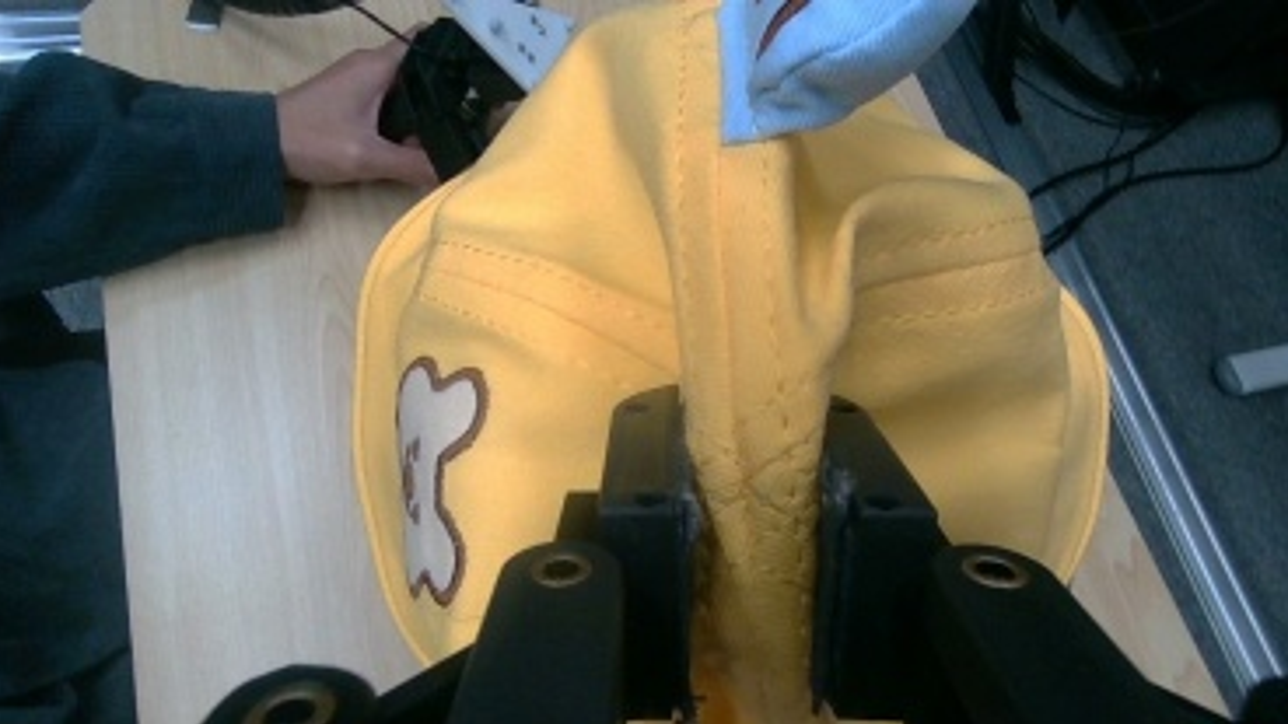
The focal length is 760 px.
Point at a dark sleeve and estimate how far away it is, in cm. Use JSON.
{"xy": [92, 166], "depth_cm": 40.9}
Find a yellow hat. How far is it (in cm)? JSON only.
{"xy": [785, 271], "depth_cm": 8.5}
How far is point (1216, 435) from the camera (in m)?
1.305
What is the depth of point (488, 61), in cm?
41.6
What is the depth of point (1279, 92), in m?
1.594
